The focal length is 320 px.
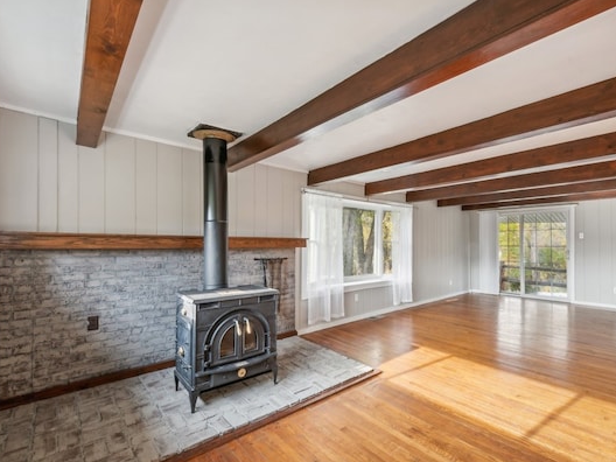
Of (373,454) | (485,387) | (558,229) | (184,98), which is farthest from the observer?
(558,229)

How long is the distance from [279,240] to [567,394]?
10.5 feet

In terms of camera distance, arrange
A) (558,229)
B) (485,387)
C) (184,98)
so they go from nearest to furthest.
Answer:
(184,98)
(485,387)
(558,229)

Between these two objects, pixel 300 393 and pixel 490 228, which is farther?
pixel 490 228

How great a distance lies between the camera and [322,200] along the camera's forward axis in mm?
4591

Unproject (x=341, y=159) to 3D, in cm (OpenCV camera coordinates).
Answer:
(41, -87, 384)

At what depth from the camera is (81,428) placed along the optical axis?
221cm

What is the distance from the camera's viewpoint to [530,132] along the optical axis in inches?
87.7

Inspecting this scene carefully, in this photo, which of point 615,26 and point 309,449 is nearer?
point 615,26

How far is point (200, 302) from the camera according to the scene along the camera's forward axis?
241cm

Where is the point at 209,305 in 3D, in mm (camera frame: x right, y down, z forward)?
(-749, 571, 2472)

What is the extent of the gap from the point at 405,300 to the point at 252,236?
11.0 feet

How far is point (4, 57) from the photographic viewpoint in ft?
6.15

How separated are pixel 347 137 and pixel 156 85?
1619 millimetres

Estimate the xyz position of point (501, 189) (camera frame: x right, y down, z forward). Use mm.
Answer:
(2950, -628, 4670)

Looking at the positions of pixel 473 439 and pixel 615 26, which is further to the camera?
pixel 473 439

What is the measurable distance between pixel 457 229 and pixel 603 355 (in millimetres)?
4376

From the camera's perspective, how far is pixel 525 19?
1.13 meters

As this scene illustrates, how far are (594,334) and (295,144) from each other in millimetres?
4941

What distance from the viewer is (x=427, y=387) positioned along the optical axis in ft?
9.07

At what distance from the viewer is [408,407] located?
2.44 m

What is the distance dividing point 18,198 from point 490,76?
350 cm

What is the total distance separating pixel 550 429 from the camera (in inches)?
82.8
